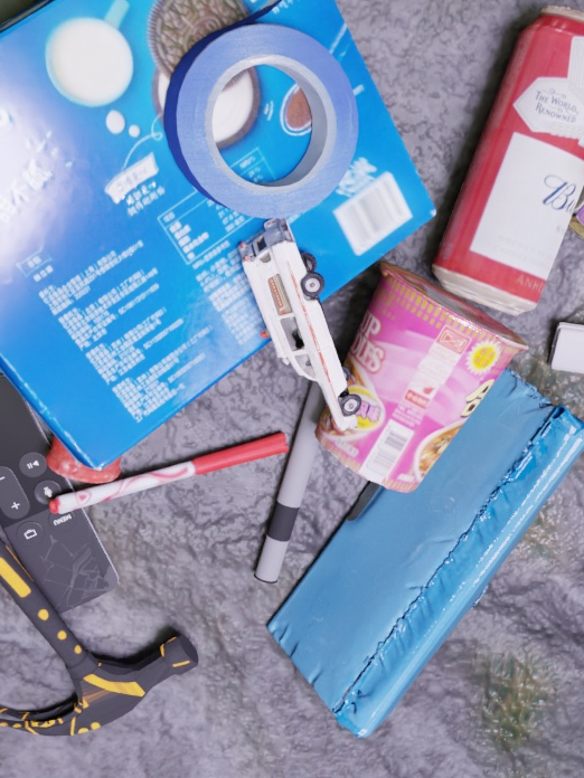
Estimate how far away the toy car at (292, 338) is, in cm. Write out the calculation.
Edges: (265, 221), (347, 430)
True size ≈ 11.6 cm
Size in pixels = sqrt((347 - 265)^2 + (430 - 221)^2) = 225 px
Focal length ≈ 1030 px
Depth = focal length * true size / size in pixels = 1030 * 11.6 / 225 = 53.1 cm
